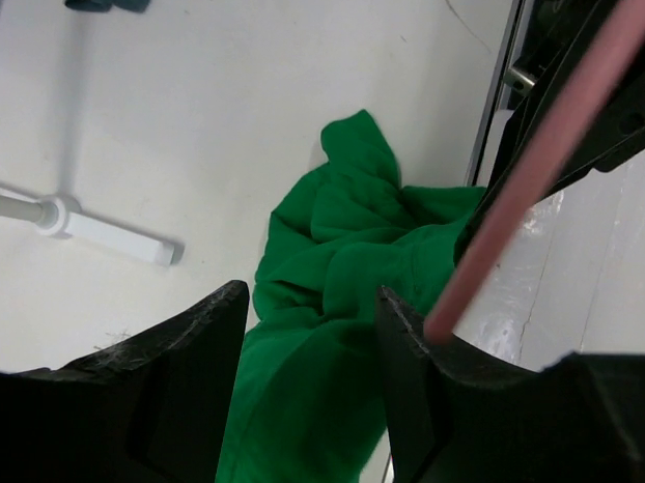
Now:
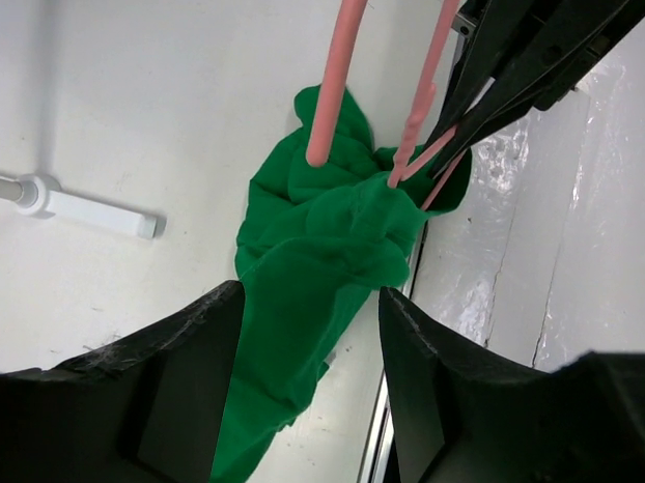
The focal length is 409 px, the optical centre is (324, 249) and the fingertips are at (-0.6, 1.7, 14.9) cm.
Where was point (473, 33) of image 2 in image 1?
[533, 90]
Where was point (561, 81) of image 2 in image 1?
[630, 145]
